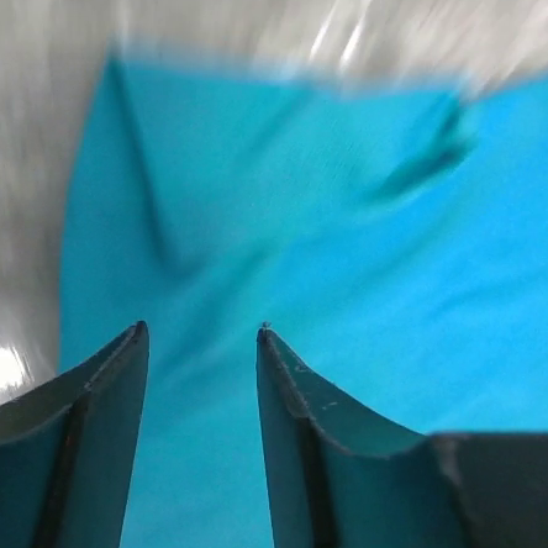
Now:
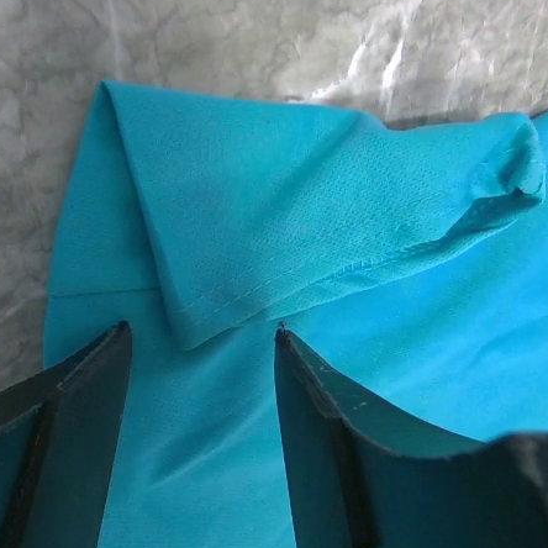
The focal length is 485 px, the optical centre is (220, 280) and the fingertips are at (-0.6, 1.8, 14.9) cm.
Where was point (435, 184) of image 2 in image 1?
[377, 136]
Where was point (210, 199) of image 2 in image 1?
[196, 145]
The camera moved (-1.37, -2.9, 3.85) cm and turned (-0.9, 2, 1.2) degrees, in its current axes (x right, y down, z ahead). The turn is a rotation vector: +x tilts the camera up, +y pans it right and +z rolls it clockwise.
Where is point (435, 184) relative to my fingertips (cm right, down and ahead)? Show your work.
Same point in image 1: (377, 136)
Lens distortion: small
Without the rotation = (377, 136) rotated by (0.9, -2, -1.2) degrees = (356, 126)
Disparity in x = 356 − 435 = -79 px
Pixels from centre = 356 − 220 = 136 px
Depth = (focal length × move right − pixels from centre × move ahead) ÷ disparity = (485 × (-1.37) − 136 × 3.85) ÷ (-79) = (-664.45 − 523.6) ÷ (-79) = -1188.05 ÷ (-79) = 15.0 cm
Right of the camera = (x − centre x) × depth ÷ focal length = (435 − 220) × 15.0 ÷ 485 = 6.6 cm
Down from the camera = (y − centre y) × depth ÷ focal length = (184 − 280) × 15.0 ÷ 485 = -3.0 cm
From the fingertips = (right, down, depth) − fingertips = (6.6, -3.0, 15.0) − (-0.6, 1.8, 14.9) = (7.2, -4.8, 0.1) cm
Between the fingers? no
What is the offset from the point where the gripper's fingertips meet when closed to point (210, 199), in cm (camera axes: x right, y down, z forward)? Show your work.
Same point in image 1: (196, 145)
Lens distortion: small
Without the rotation = (196, 145) rotated by (0.9, -2, -1.2) degrees = (176, 137)
Disparity in y = 137 − 199 = -62 px
Pixels from centre = 137 − 280 = -143 px
Depth = (focal length × move down − pixels from centre × move ahead) ÷ disparity = (485 × (-2.9) − (-143) × 3.85) ÷ (-62) = (-1406.5 − (-550.55)) ÷ (-62) = -855.95 ÷ (-62) = 13.8 cm
Right of the camera = (x − centre x) × depth ÷ focal length = (210 − 220) × 13.8 ÷ 485 = -0.3 cm
Down from the camera = (y − centre y) × depth ÷ focal length = (199 − 280) × 13.8 ÷ 485 = -2.3 cm
From the fingertips = (right, down, depth) − fingertips = (-0.3, -2.3, 13.8) − (-0.6, 1.8, 14.9) = (0.3, -4.1, -1.1) cm
Between the fingers? no
